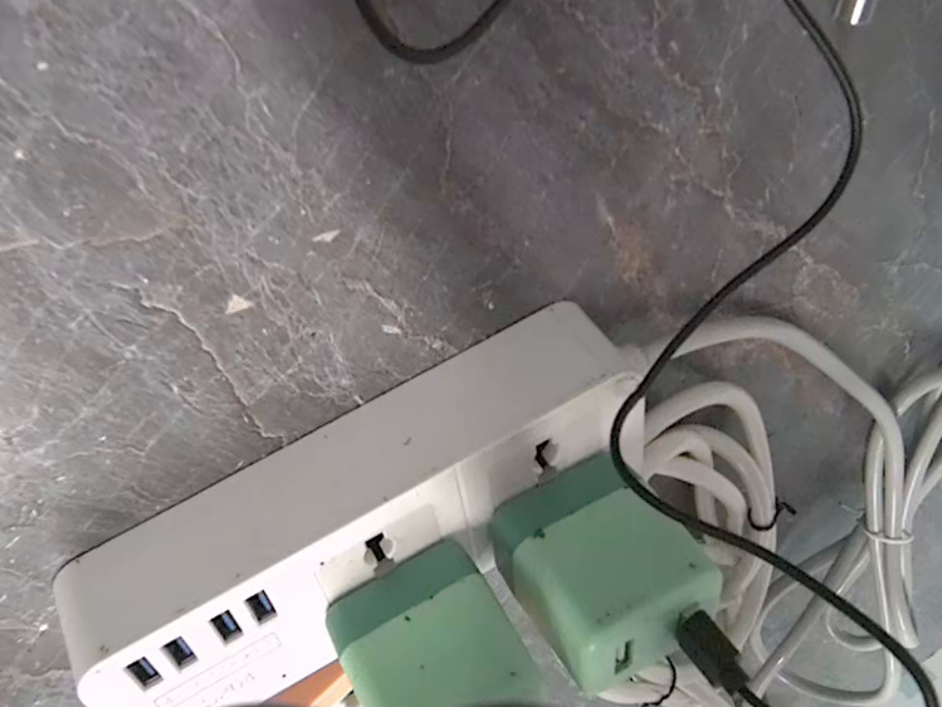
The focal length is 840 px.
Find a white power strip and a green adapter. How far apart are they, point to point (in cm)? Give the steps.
White power strip: at (191, 604), depth ≈ 19.7 cm
Green adapter: at (603, 567), depth ≈ 20.6 cm
Gap across the image ≈ 9.9 cm
Depth gap = 20.6 − 19.7 = 0.9 cm
Distance = √(gap across the image² + depth gap²) = √(9.9² + 0.9²) = 9.9 cm
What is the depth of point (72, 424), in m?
0.187
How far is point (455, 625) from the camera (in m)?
0.205
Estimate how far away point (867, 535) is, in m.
0.391
